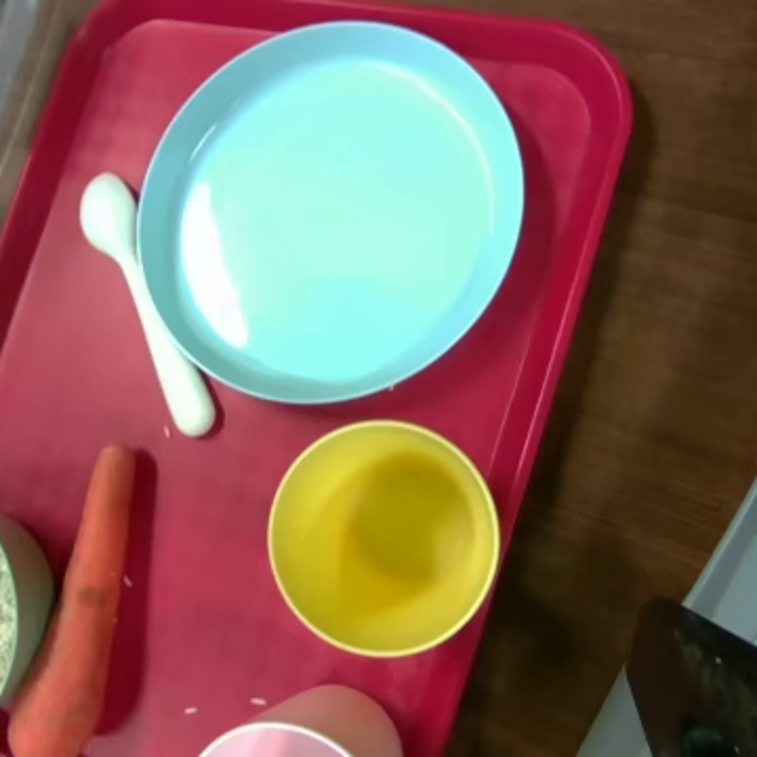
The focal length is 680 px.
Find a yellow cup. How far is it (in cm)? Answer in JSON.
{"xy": [381, 533], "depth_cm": 29.0}
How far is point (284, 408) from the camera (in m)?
0.33
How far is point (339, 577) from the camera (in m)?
0.26
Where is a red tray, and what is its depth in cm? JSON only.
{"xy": [53, 390], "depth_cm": 36.6}
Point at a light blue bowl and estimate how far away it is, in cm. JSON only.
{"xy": [331, 219], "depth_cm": 33.1}
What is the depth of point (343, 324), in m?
0.32
